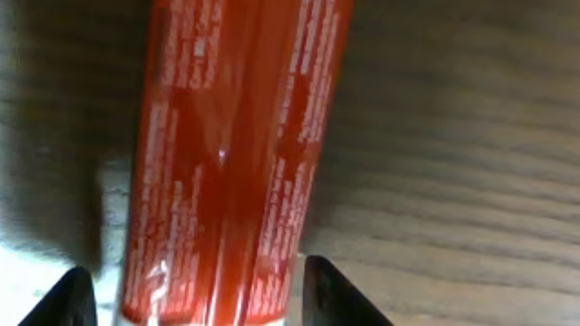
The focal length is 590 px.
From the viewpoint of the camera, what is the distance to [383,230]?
0.112m

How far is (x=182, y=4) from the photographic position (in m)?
0.076

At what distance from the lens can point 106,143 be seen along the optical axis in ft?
0.299

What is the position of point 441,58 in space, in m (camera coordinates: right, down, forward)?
(0.024, -0.017, 0.101)

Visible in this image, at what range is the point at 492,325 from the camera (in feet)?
0.423

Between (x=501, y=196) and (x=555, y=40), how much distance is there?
29 millimetres

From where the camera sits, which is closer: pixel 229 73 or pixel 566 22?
pixel 229 73

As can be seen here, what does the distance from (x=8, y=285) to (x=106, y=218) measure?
0.021 m

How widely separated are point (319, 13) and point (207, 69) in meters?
0.017

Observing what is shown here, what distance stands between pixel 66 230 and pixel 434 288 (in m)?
0.070

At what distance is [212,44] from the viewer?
3.09 inches

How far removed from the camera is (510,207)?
0.385ft

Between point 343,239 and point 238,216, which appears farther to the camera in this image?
point 343,239

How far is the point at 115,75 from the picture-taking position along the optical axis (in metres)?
0.087

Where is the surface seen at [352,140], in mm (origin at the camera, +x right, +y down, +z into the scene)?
(10, -4, 103)

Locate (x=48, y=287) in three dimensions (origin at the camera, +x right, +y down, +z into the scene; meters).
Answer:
(-0.042, 0.022, 0.099)

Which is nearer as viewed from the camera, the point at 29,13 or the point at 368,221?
the point at 29,13

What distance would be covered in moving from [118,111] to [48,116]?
0.036 feet

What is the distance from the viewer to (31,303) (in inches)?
3.93

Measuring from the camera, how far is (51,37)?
0.268ft
